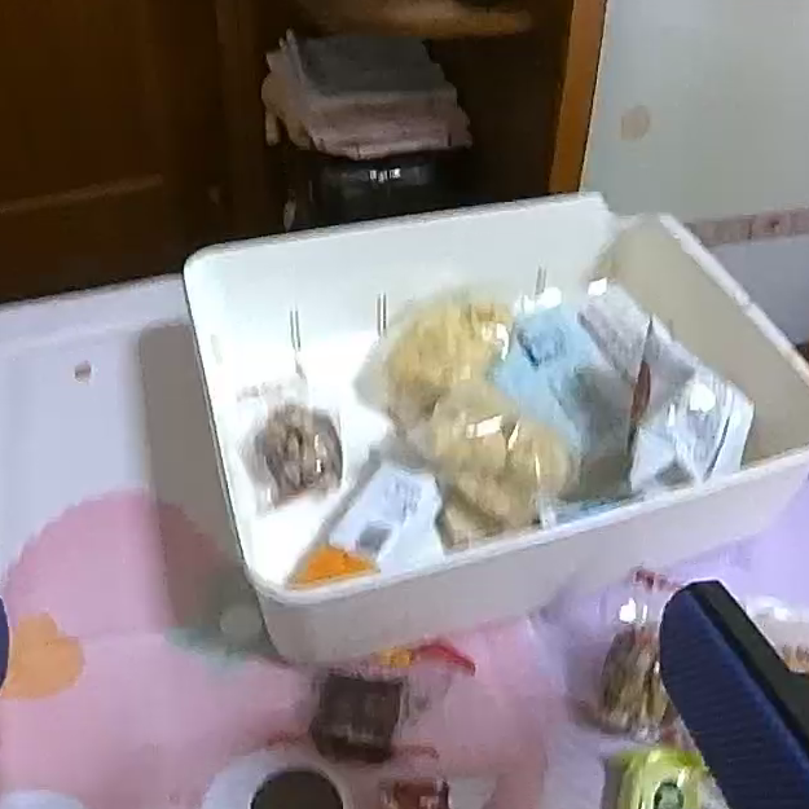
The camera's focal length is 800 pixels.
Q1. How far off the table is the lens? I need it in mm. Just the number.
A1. 362

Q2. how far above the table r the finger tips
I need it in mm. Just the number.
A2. 247

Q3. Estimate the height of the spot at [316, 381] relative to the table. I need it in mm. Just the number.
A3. 0

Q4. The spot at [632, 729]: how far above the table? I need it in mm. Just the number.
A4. 15

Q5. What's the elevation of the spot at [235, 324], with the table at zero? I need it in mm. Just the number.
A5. 34

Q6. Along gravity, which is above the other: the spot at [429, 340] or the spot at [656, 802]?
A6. spot at [429, 340]

